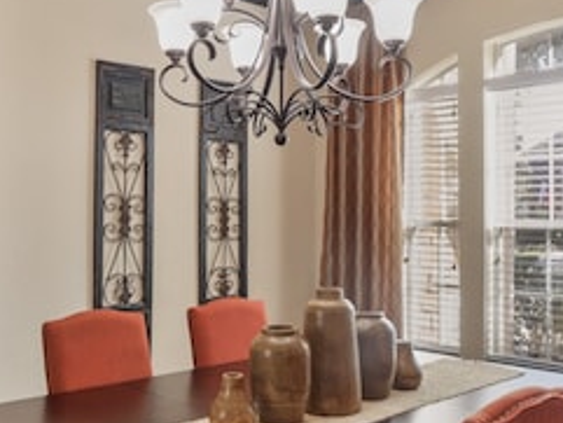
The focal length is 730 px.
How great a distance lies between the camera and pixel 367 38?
4274 mm

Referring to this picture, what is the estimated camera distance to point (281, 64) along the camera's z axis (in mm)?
2234

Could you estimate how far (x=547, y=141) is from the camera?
3.75 metres

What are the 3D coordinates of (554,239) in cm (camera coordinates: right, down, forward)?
(136, 15, 371)

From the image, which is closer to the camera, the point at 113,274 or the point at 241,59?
the point at 241,59

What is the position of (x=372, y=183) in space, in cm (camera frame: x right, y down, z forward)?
(52, -16, 426)

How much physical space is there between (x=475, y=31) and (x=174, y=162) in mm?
1758

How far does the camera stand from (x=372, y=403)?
2.29 meters

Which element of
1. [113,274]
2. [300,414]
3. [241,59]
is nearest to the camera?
[300,414]

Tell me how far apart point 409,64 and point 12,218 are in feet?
6.96

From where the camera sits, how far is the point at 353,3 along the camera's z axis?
450 cm

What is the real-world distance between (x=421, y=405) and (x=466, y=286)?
179 cm

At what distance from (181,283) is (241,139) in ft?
3.12

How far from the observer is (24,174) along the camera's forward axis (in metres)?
3.45

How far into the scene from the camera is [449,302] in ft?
13.6

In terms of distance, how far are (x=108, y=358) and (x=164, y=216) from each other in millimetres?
1476

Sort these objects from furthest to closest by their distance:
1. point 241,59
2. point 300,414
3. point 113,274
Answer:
point 113,274 → point 241,59 → point 300,414

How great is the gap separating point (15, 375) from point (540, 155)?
9.25 ft

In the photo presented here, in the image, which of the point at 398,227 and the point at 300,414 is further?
the point at 398,227

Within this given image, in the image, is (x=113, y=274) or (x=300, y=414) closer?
(x=300, y=414)

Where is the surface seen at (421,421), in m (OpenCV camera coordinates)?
(0.40, 0.61, 2.11)

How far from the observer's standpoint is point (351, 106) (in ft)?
14.7

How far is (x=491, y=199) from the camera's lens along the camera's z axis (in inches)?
154
